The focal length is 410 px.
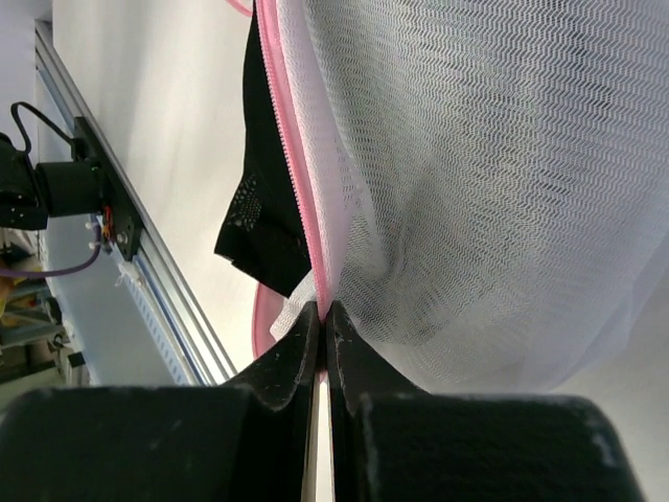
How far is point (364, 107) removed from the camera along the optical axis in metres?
0.141

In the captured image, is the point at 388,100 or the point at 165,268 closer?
the point at 388,100

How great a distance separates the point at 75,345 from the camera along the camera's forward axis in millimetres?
840

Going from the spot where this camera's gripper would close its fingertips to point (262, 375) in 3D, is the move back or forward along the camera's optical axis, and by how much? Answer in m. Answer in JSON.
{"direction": "back", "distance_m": 0.067}

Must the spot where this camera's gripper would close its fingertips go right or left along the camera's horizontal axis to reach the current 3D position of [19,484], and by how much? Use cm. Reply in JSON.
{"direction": "left", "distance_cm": 1.9}

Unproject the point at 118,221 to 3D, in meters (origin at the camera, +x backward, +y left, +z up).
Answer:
(-0.470, 0.249, 0.038)

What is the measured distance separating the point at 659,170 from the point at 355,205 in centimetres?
9.2

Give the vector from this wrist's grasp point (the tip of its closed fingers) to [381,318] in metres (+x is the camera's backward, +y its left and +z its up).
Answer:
(-0.013, -0.022, -0.005)

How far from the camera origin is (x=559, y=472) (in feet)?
0.100

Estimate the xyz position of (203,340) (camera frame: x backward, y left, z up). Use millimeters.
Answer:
(-390, 125, -82)

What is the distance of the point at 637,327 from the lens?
0.445 feet

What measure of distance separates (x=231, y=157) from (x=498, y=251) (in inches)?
8.25

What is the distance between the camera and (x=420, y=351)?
16.4 centimetres

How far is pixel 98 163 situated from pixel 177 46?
0.229 m

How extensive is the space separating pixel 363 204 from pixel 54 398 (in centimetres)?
12.3

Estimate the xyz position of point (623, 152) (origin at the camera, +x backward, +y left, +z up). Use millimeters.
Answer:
(-119, -85, 30)

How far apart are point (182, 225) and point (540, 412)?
1.241 ft

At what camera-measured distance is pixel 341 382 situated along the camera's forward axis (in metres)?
0.079

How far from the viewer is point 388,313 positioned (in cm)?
16.2

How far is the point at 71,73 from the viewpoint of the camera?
0.521 meters

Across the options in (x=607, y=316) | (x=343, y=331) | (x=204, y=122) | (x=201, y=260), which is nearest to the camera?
(x=343, y=331)

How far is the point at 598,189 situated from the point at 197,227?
0.304 meters

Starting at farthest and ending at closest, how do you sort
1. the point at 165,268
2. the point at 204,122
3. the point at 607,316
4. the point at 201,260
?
the point at 165,268 > the point at 201,260 > the point at 204,122 > the point at 607,316

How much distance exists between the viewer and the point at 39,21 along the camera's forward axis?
59.3cm

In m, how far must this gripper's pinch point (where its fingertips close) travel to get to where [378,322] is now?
0.026

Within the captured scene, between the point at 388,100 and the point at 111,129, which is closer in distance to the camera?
the point at 388,100
